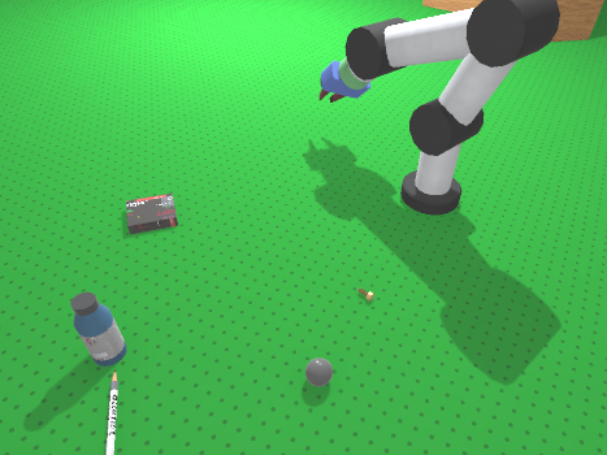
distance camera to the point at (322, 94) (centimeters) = 109.3
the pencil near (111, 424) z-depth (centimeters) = 61.2
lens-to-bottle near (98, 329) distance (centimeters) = 63.7
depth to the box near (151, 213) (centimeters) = 91.8
